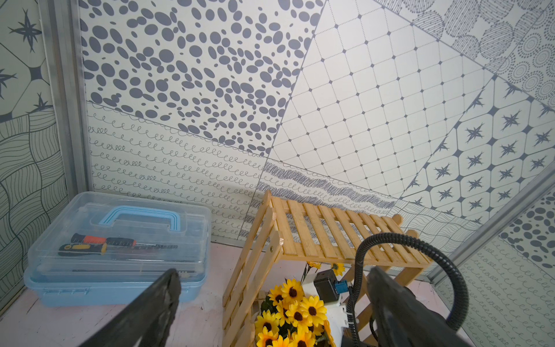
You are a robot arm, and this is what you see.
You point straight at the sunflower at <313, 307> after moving 5.6 cm to the right and 20.4 cm down.
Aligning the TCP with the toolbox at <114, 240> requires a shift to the left.
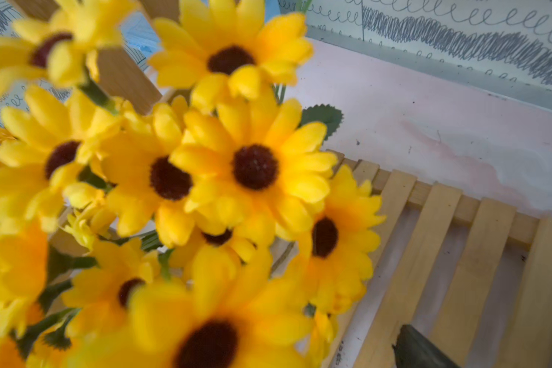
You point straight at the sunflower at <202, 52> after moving 2.4 cm to the left and 9.2 cm up.
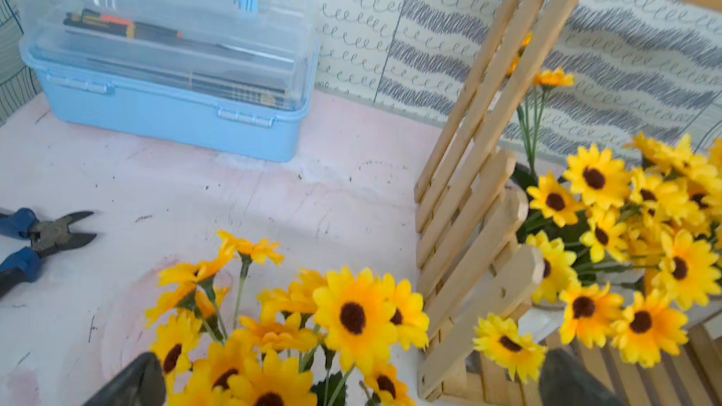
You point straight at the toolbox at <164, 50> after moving 17.4 cm to the left and 0.5 cm up.
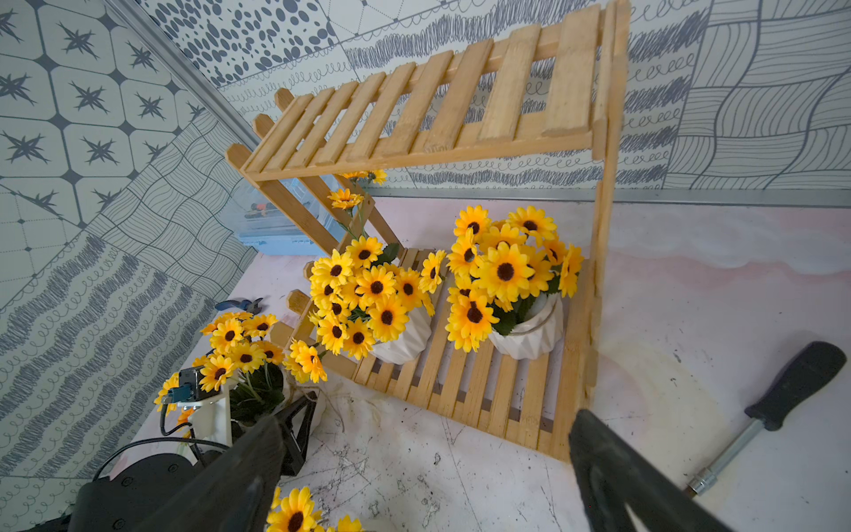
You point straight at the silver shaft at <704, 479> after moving 23.0 cm to the right and 16.9 cm down.
